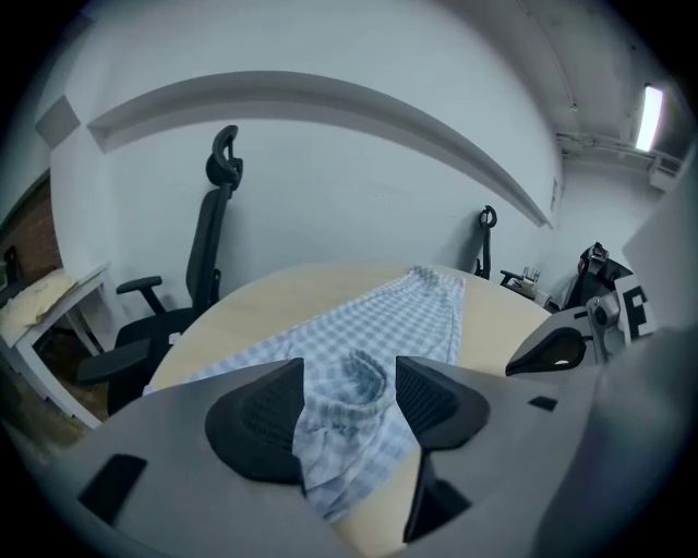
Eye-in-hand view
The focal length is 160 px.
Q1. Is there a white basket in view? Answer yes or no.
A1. No

